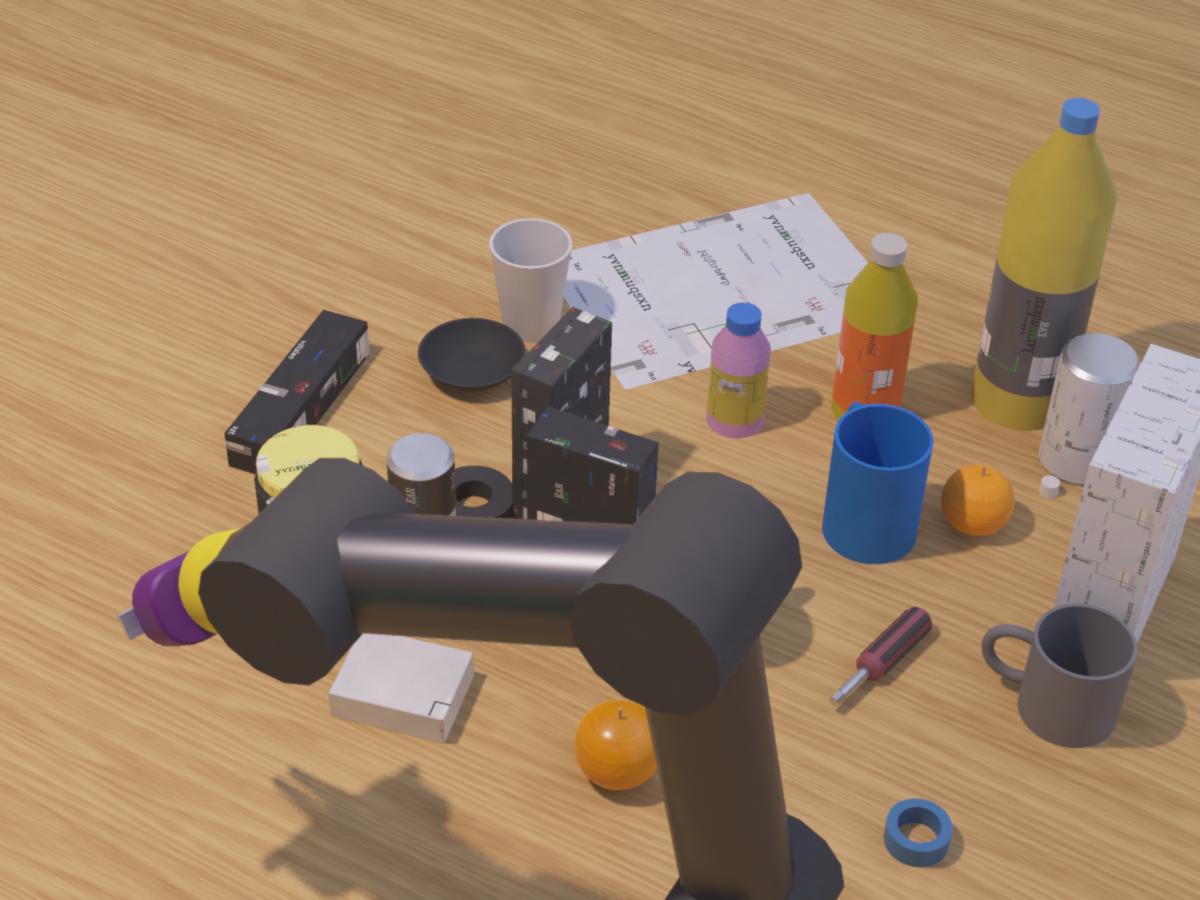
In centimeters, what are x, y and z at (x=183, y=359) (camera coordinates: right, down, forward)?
(-38.1, -8.3, 188.6)

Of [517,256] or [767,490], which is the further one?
[517,256]

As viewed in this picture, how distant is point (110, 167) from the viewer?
2.105 m

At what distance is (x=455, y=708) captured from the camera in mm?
1574

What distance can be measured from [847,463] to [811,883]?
47.0 cm

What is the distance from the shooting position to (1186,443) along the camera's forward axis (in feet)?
4.994

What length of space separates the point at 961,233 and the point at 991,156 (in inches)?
5.68

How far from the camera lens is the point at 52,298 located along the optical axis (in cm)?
194.7

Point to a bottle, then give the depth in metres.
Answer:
(1044, 269), 1.720 metres

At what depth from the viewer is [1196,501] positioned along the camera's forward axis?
177.7 cm

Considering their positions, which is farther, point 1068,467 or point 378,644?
point 1068,467

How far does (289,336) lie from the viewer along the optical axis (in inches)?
75.33

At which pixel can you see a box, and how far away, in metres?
(299, 386), 1.801 metres

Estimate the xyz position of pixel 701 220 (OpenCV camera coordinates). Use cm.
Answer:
(10.1, -22.9, 206.1)

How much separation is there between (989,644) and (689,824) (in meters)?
0.466

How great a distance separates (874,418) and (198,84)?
915 millimetres

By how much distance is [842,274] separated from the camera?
2.001m

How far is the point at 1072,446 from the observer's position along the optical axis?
1.760 m

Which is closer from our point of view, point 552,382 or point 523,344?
point 552,382
